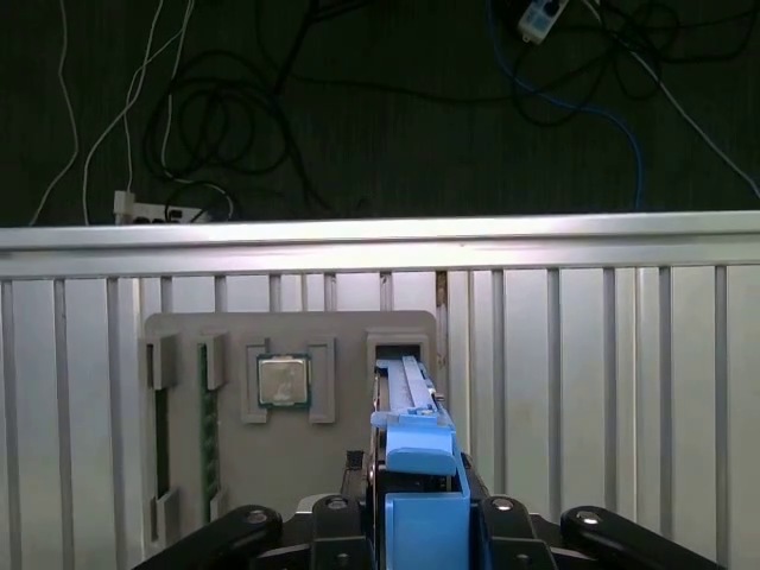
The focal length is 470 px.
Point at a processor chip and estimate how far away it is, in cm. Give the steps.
Position in the image: (283, 373)
Edges: (283, 355), (283, 406)
Size in pixels = 406 - 355 = 51 px
True size ≈ 3.5 cm
Distance from the camera = focal length · true size / size in pixels = 470 · 3.5 / 51 = 32.3 cm
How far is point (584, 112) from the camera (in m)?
1.156
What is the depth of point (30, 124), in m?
1.194
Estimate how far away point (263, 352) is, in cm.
32.4
